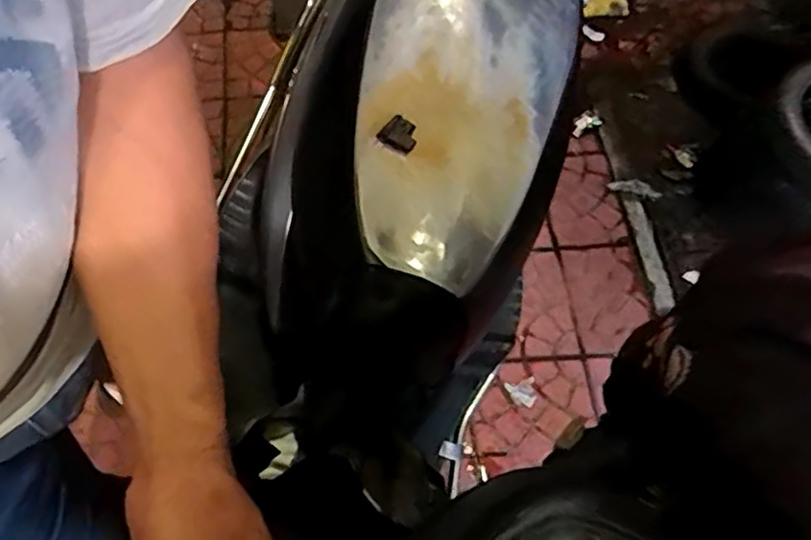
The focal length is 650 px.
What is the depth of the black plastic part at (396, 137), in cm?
73.4
